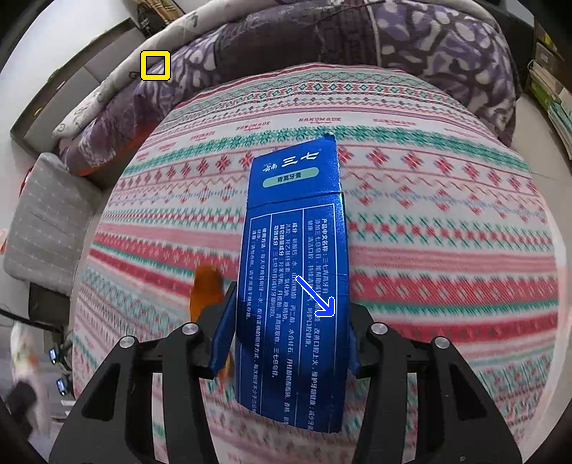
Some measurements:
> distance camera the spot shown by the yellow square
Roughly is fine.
36 cm
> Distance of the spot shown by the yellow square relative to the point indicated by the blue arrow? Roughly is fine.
63 cm
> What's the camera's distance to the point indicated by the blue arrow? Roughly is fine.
8 cm
